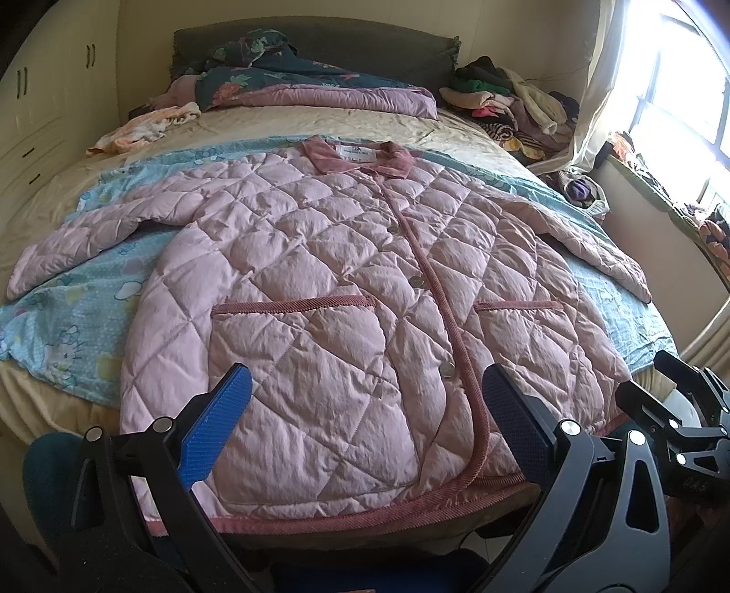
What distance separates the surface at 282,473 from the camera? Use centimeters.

It's roughly 15.0 centimeters from the lens.

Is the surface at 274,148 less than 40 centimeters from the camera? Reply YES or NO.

NO

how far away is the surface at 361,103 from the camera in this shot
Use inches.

That's 43.7 inches.

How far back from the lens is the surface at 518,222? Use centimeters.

Maybe 42.2 centimeters.

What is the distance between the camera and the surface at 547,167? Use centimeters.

About 143.3 centimeters from the camera.

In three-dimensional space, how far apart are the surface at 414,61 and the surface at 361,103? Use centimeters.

Around 98.3 centimeters.

